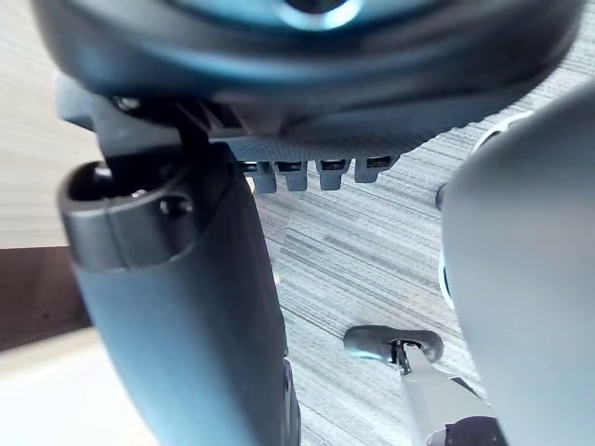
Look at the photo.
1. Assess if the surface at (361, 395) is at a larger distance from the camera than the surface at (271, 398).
Yes.
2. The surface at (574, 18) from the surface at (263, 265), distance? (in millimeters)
distance from the surface at (574, 18) to the surface at (263, 265) is roughly 79 millimeters
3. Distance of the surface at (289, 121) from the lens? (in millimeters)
The range from the camera to the surface at (289, 121) is 56 millimeters.
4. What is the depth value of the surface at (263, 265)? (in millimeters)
From the viewpoint of this photo, the surface at (263, 265) is 77 millimeters away.
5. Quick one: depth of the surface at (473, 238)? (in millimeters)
Relative to the camera, the surface at (473, 238) sits at a depth of 76 millimeters.
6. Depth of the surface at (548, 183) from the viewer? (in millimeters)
The image puts the surface at (548, 183) at a depth of 83 millimeters.
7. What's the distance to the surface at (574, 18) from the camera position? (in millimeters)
Relative to the camera, the surface at (574, 18) sits at a depth of 44 millimeters.
